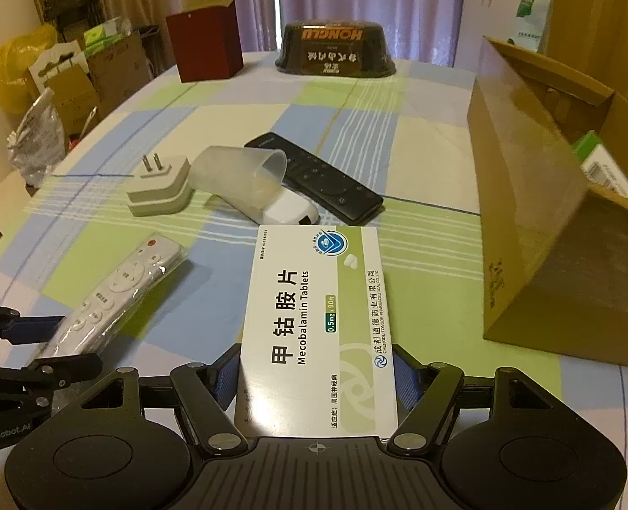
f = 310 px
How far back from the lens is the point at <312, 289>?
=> 5.6 inches
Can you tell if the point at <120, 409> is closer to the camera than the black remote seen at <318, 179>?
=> yep
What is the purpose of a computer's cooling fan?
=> A cooling fan moves air through the computer to keep its components from overheating.
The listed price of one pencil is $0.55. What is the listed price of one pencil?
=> $0.55
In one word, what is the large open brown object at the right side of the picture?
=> Box
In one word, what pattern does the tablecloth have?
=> Plaid
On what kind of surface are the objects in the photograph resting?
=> A cloth-covered table
